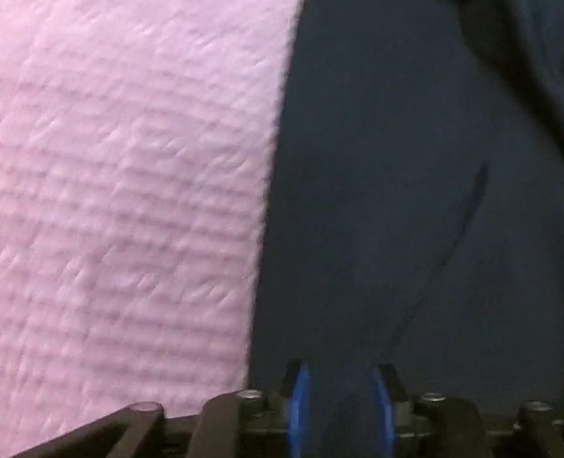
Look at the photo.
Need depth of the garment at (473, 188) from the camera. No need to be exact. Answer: Approx. 28 centimeters
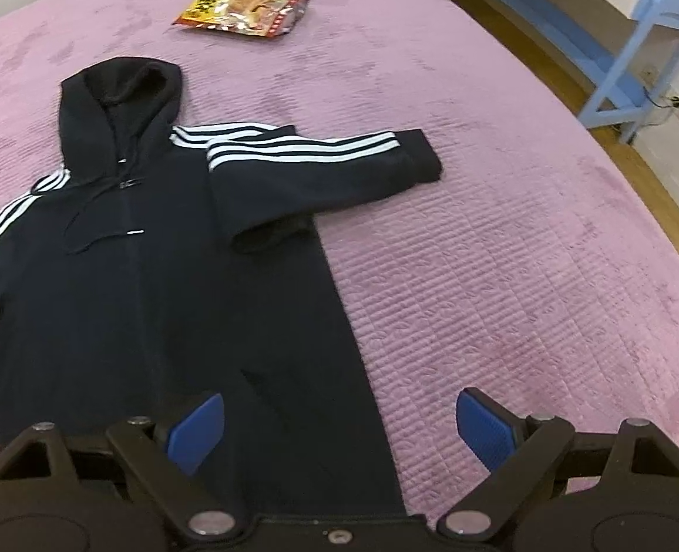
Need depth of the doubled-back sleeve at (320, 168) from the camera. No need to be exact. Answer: Approx. 62 centimeters
